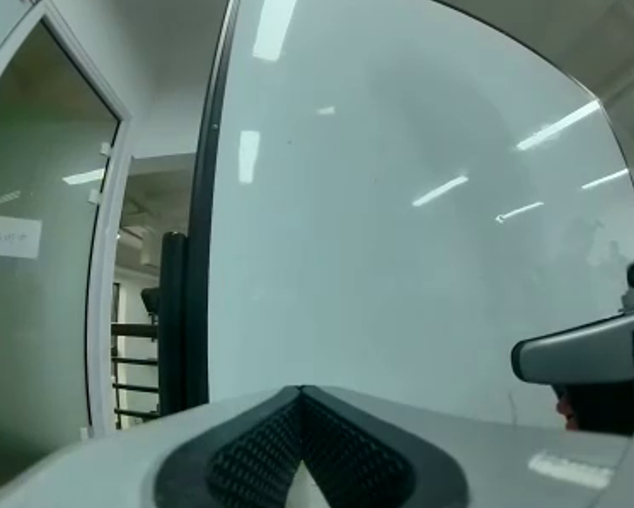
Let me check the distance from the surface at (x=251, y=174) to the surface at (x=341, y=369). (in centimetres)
19.6 cm
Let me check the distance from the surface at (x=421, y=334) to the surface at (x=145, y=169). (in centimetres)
194.6 cm
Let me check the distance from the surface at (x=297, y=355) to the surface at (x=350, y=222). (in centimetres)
13.1 cm
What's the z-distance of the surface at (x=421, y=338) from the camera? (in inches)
9.4 in
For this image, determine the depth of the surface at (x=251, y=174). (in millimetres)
233 mm
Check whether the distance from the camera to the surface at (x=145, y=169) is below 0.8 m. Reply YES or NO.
NO
